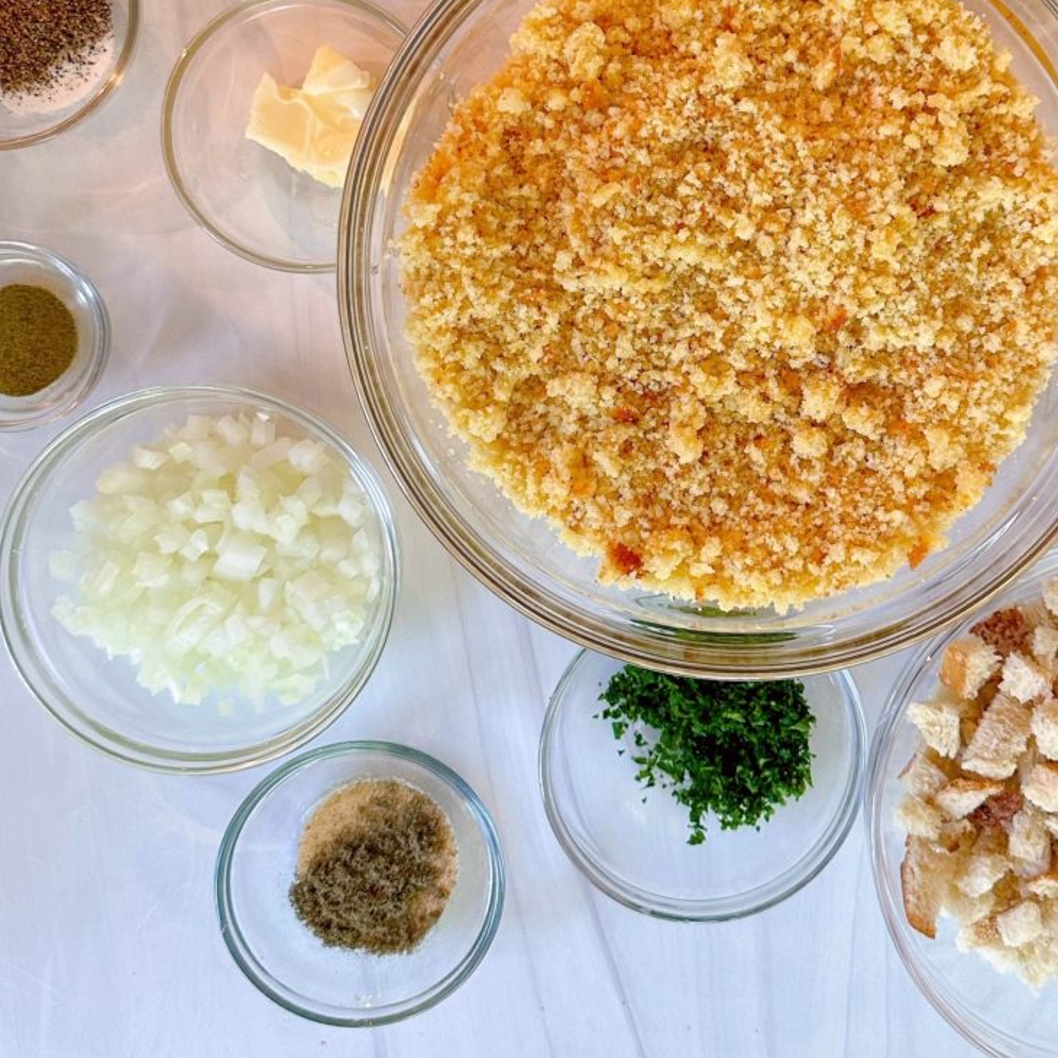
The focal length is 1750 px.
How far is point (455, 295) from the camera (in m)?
0.472
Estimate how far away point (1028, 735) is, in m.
0.529
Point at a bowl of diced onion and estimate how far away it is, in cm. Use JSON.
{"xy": [197, 578], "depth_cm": 55.5}
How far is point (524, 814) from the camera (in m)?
0.577
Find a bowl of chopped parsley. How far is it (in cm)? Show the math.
Pixel: (699, 785)
Opposite edges: (543, 779), (860, 790)
Apparent size = sqrt((860 - 543)^2 + (790 - 779)^2) = 317 px
Physical size ≈ 10.4 cm
Distance = focal length * physical size / apparent size = 1750 * 10.4 / 317 = 57.4 cm
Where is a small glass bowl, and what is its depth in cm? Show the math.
Pixel: (112, 680)
Opposite edges: (52, 446), (271, 757)
Apparent size = sqrt((271 - 52)^2 + (757 - 446)^2) = 380 px
Physical size ≈ 12.5 cm
Distance = focal length * physical size / apparent size = 1750 * 12.5 / 380 = 57.6 cm
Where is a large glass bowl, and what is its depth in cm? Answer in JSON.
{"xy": [1055, 417], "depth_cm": 51.6}
